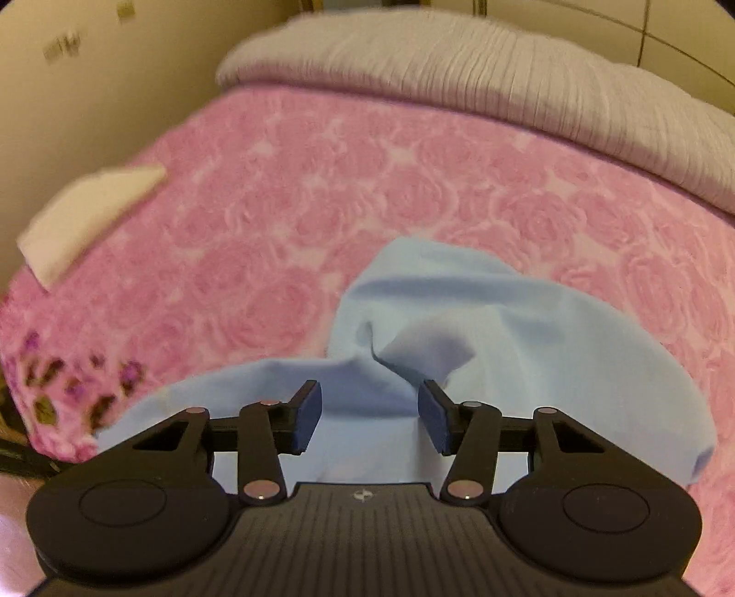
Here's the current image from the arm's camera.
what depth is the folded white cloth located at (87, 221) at 43.8cm.
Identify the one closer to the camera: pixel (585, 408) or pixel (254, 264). Pixel (585, 408).
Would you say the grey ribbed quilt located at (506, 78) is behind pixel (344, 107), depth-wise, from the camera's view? No.
